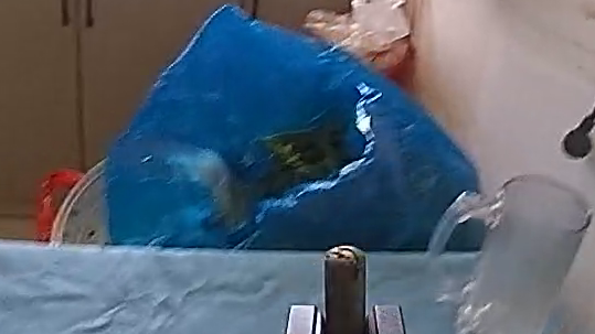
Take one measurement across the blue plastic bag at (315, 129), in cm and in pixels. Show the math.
Physical span ~ 40.0 cm
Endpoints: (131, 125), (445, 133)
Span in the image = sqrt((445 - 131)**2 + (133 - 125)**2) = 314 px
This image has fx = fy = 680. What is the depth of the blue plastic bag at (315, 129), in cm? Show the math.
Distance = focal length * physical span / span in the image = 680 * 40.0 / 314 = 86.6 cm
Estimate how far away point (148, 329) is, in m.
0.541
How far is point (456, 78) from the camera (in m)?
1.186
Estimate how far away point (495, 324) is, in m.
0.573
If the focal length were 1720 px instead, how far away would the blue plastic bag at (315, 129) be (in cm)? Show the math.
Distance = focal length * physical span / span in the image = 1720 * 40.0 / 314 = 219.1 cm
